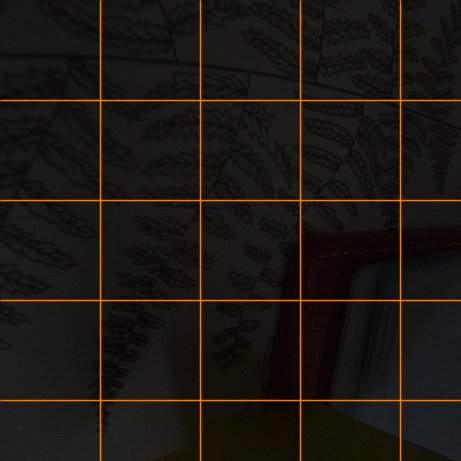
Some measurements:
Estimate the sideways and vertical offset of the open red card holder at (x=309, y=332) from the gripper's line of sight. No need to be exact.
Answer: 0 centimeters right, 2 centimeters up.
